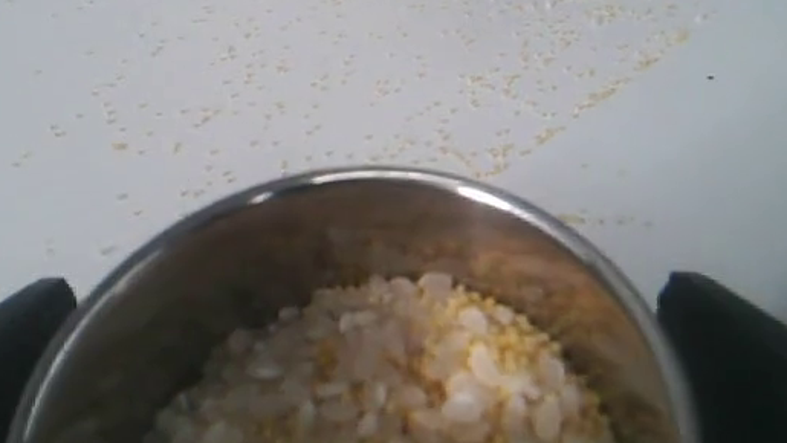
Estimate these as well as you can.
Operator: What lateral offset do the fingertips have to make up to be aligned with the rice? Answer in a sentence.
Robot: The lateral move that lines the hand up with the rice is 0.4 centimeters to the right.
